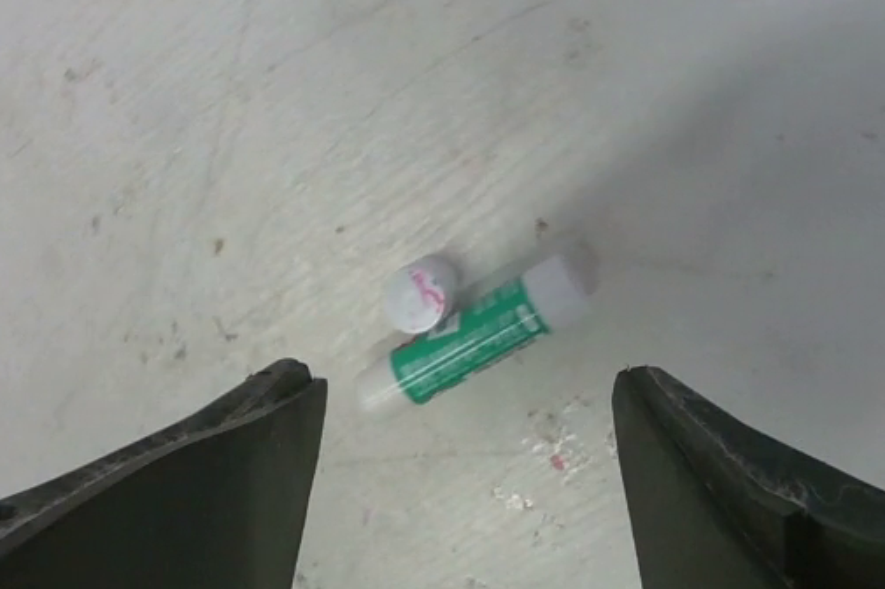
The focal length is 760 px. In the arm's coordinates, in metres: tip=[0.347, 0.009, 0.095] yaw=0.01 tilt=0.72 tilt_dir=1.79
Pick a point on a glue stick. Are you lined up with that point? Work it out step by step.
Glue stick: pixel (533, 305)
Spot straight below the gripper: (513, 309)
Offset right in the picture ≈ 0.006 m
Offset up in the picture ≈ 0.001 m
Picture right, in the arm's axes = (cos(yaw), sin(yaw)) = (cos(0.01), sin(0.01)) = (1.000, 0.010)
Picture up, in the arm's axes = (-sin(yaw), cos(yaw)) = (-0.010, 1.000)
Move = offset right × picture right + offset up × picture up = 0.006 × (1.000, 0.010) + 0.001 × (-0.010, 1.000) = (0.006, 0.001) m
Goal = tip + move = (0.347, 0.009) + (0.006, 0.001) = (0.353, 0.010) m
Length of the move = √(0.006² + 0.001²) = 0.006 m
Lined up (within 0.02 m)? 0.006 < 0.02, so yes
